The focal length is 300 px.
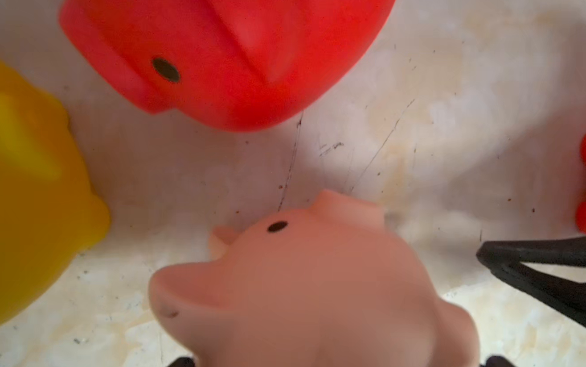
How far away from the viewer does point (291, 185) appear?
17.6cm

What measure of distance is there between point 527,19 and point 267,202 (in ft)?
0.696

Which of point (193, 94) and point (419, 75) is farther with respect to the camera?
point (419, 75)

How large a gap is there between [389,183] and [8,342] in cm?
21.1

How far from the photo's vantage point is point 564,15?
0.646 feet

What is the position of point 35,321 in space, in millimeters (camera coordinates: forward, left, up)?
(164, 124, -64)

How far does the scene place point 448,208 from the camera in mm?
190

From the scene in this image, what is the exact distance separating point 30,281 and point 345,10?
0.128 m

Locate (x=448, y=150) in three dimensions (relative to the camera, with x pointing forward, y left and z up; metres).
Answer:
(0.188, -0.104, 0.021)

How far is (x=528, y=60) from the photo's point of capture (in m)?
0.194

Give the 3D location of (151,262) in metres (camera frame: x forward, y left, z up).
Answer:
(0.169, 0.073, -0.040)

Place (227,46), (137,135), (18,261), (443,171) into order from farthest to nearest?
(443,171), (137,135), (18,261), (227,46)

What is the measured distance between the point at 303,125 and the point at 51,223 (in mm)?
116

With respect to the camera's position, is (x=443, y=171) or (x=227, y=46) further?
(x=443, y=171)

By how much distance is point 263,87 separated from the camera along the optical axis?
3.54 inches

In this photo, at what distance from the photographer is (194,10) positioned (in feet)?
0.260

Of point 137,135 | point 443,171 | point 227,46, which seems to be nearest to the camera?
point 227,46

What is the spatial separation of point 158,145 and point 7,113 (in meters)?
0.075

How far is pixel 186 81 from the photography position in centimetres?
9.1

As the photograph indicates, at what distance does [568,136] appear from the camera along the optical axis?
7.89 inches

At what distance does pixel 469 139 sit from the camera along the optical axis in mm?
190

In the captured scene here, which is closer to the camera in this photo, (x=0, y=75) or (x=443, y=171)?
(x=0, y=75)

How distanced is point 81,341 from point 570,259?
0.805 ft
